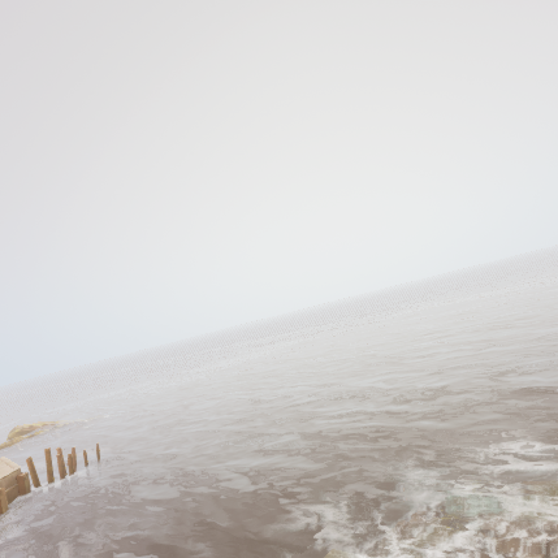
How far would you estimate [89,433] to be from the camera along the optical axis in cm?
4183

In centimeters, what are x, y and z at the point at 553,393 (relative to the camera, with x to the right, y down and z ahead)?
(1322, 557, 2001)

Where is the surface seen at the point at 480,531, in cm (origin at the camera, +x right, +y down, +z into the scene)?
(504, 633, 1041)

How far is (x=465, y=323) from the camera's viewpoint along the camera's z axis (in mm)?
52449

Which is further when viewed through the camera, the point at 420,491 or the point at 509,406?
the point at 509,406

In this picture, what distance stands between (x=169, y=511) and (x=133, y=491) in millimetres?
4857

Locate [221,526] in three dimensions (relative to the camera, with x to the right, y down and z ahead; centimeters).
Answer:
(-208, 904, 1522)

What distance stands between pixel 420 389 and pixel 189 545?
17.5m

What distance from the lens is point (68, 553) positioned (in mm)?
16203

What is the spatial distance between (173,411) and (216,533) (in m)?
29.0

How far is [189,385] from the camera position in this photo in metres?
60.9

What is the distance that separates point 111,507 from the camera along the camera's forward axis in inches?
783

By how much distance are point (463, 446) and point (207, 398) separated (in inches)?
1283

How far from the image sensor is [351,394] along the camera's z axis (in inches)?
1185

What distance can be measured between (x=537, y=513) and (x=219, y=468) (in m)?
15.1

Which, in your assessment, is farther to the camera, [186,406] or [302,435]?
[186,406]

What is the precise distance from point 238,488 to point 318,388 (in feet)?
58.7

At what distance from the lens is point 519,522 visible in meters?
10.3

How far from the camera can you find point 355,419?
2394cm

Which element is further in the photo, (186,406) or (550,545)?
(186,406)

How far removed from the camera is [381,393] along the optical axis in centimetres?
2829

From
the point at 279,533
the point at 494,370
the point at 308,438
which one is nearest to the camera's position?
the point at 279,533

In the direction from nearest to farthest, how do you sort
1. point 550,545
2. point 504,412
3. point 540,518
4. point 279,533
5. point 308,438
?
point 550,545 → point 540,518 → point 279,533 → point 504,412 → point 308,438
